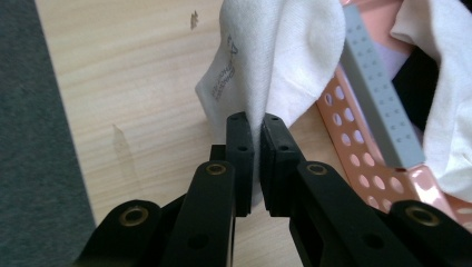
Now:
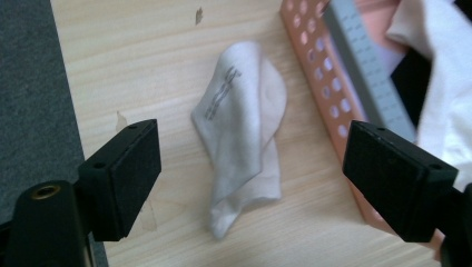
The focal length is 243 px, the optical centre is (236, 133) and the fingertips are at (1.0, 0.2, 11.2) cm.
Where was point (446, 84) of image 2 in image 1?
[453, 88]
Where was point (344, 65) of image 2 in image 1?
[352, 88]
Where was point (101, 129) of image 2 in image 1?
[98, 144]
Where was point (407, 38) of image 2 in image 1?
[413, 38]
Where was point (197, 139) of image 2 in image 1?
[197, 151]
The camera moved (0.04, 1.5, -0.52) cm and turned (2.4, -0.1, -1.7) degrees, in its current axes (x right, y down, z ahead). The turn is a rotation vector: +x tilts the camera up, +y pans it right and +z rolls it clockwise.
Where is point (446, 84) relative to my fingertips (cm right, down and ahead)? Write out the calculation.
Same point in image 1: (453, 88)
Lens distortion: small
With the camera's turn undone = (453, 88) rotated by (-2.4, 0.1, 1.7) degrees = (453, 105)
Shift in y = 105 - 84 = 21 px
Pixels from centre = 105 - 133 = -28 px
Depth = (focal length · move down - pixels from centre · move ahead) / shift = (243 · 1.5 - (-28) · (-0.52)) / 21 = (364.5 - 14.56) / 21 = 349.94 / 21 = 16.7 cm
Right of the camera ≈ 14.7 cm
Down from the camera ≈ -3.4 cm
Offset = (right, down, depth) - fingertips = (14.7, -3.4, 16.7) - (1.0, 0.2, 11.2) = (13.7, -3.6, 5.5) cm
Between the fingers? no
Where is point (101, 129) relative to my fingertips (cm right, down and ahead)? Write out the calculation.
Same point in image 1: (98, 144)
Lens distortion: small
With the camera's turn undone = (98, 144) rotated by (-2.4, 0.1, 1.7) degrees = (98, 150)
Shift in y = 150 - 129 = 21 px
Pixels from centre = 150 - 133 = 17 px
Depth = (focal length · move down - pixels from centre · move ahead) / shift = (243 · 1.5 - 17 · (-0.52)) / 21 = (364.5 - (-8.84)) / 21 = 373.34 / 21 = 17.8 cm
Right of the camera = (x - centre x) · depth / focal length = (101 - 236) · 17.8 / 243 = -9.9 cm
Down from the camera = (y - centre y) · depth / focal length = (129 - 133) · 17.8 / 243 = -0.3 cm
Offset = (right, down, depth) - fingertips = (-9.9, -0.3, 17.8) - (1.0, 0.2, 11.2) = (-10.9, -0.5, 6.6) cm
Between the fingers? no
